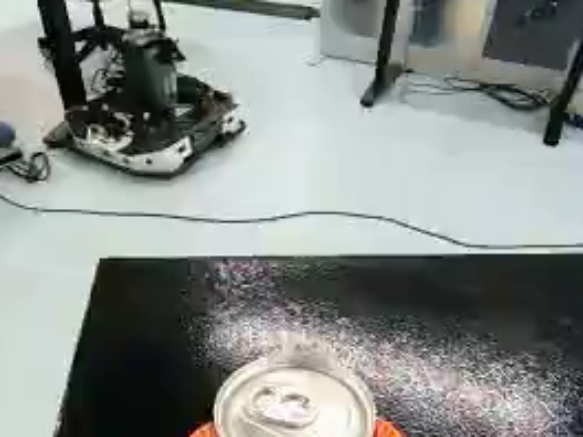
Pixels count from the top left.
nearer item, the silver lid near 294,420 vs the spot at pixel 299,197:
the silver lid near 294,420
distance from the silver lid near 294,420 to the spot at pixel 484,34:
3.11 m
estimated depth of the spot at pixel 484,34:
2.96 m
